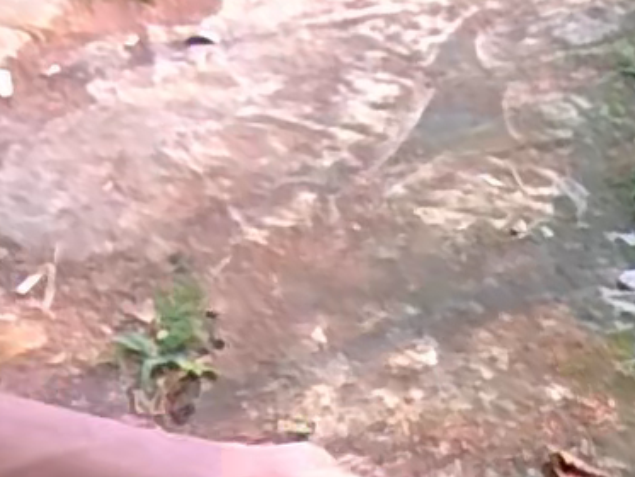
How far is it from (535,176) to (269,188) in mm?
325

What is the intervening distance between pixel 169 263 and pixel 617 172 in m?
0.58

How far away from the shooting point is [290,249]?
1.04 metres

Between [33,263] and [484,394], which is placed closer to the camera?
[484,394]

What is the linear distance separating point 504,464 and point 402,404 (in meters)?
0.11

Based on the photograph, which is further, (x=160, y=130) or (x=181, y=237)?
(x=160, y=130)

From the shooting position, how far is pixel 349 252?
1042mm

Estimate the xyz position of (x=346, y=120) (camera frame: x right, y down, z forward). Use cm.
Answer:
(3.9, -16.0, 131.2)

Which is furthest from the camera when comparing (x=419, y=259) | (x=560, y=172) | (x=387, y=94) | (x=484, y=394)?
(x=387, y=94)

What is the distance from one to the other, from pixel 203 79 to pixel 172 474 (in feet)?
3.58

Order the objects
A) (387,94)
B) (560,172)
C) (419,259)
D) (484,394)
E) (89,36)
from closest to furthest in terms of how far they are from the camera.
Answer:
(484,394) < (419,259) < (560,172) < (387,94) < (89,36)

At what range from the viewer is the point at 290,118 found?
52.18 inches

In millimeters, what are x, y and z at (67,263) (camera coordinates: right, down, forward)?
(-255, 24, 1048)

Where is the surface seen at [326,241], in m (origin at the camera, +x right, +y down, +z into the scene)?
(0.010, 0.003, 1.061)

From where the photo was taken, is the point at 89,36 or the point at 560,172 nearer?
the point at 560,172

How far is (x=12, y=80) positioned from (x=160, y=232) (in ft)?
1.43

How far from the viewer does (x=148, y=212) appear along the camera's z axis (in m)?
1.12

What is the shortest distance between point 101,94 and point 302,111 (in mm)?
272

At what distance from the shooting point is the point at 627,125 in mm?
1328

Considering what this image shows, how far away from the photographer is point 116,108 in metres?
1.33

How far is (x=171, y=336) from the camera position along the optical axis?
0.94m

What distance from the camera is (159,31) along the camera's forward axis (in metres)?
1.57

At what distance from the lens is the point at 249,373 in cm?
88.8
